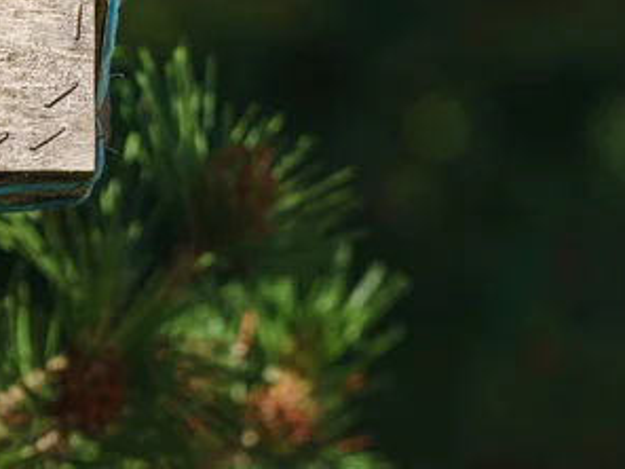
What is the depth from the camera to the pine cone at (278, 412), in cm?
336.1
